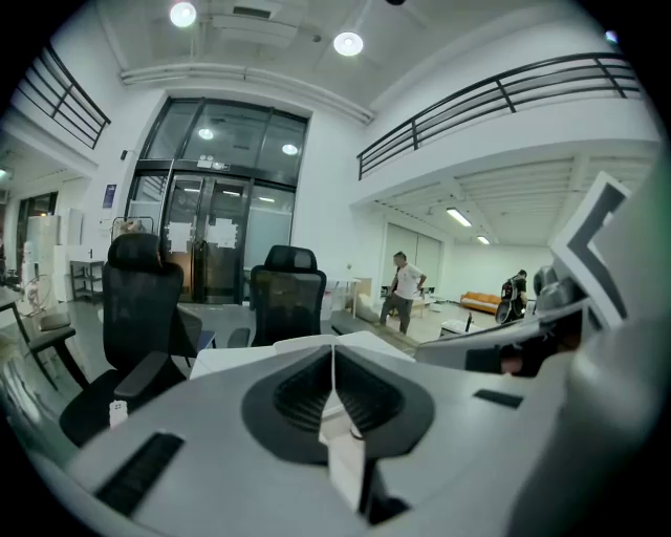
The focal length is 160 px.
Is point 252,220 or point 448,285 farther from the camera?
point 448,285

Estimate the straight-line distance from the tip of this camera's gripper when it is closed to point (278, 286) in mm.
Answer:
951

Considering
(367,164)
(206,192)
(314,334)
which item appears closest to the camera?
(314,334)

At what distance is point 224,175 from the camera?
238.8 centimetres

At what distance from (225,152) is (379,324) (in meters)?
4.528

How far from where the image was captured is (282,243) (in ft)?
10.111

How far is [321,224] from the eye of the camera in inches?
124.02

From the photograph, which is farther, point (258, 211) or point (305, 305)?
point (258, 211)

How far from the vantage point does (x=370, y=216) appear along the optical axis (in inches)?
146.36

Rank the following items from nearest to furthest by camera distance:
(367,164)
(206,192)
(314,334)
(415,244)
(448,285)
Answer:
(314,334) → (206,192) → (367,164) → (415,244) → (448,285)

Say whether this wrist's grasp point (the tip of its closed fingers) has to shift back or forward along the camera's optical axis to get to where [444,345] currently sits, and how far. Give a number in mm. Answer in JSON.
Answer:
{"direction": "back", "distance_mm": 24}

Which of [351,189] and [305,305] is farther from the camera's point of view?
[351,189]

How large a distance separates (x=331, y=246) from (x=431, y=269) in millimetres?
4241

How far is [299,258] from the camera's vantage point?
3.476 feet

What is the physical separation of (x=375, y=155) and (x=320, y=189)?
1.439 m

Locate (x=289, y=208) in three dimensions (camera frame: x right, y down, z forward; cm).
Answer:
(-89.5, -125.7, 308.2)

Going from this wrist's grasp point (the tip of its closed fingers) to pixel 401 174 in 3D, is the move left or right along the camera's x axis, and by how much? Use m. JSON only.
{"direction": "right", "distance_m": 1.043}

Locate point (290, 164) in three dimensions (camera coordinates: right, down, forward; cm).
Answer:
(-90.9, -225.6, 297.9)

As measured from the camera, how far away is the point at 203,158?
210.0 centimetres

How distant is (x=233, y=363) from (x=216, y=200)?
10.267ft

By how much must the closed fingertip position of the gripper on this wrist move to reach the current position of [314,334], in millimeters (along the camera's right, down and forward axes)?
(-143, 397, 940)

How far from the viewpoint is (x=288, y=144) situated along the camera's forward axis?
2901mm

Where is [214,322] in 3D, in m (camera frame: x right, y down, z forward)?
(-1.797, 0.807, 2.004)

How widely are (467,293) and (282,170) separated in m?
7.128

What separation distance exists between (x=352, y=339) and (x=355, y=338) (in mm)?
17

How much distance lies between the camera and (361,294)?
3.580m

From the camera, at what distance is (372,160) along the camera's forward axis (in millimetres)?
2964
